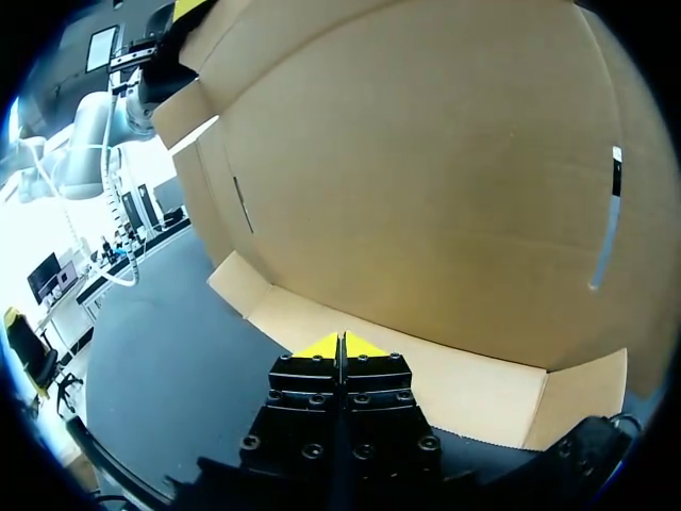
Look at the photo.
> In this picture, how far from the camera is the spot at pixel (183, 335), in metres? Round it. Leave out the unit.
0.15
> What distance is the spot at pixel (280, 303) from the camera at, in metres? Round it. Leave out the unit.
0.16
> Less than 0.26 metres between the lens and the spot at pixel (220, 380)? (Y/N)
Y
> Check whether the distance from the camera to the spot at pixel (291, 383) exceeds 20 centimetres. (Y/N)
N
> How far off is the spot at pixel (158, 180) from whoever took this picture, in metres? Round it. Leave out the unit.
2.08
